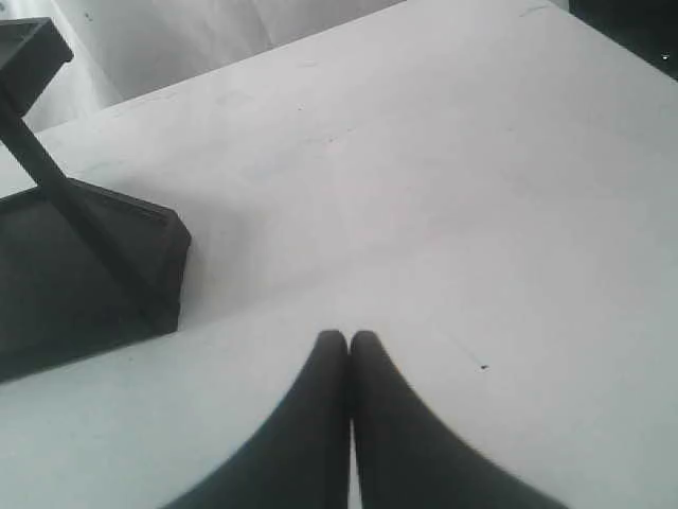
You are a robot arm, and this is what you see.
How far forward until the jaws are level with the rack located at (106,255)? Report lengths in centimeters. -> Roughly 18.1 centimeters ahead of the tips.
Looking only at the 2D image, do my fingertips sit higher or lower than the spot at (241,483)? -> In the 2D image, the fingertips appear higher than the spot at (241,483).
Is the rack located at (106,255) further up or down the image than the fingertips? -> The rack located at (106,255) is further up in the image.
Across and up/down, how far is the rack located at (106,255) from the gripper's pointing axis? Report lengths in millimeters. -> Shift 132 millimeters left and 46 millimeters down.
